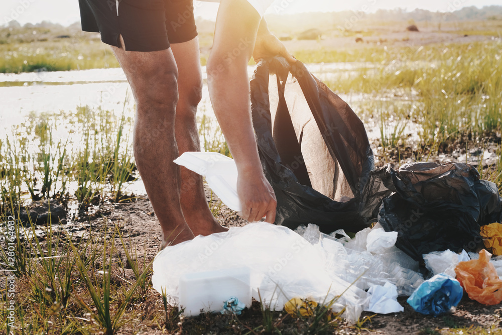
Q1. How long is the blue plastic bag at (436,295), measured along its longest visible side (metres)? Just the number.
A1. 0.15

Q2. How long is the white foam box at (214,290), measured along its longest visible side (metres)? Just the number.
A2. 0.20

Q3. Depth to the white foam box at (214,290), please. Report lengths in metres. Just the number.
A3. 1.70

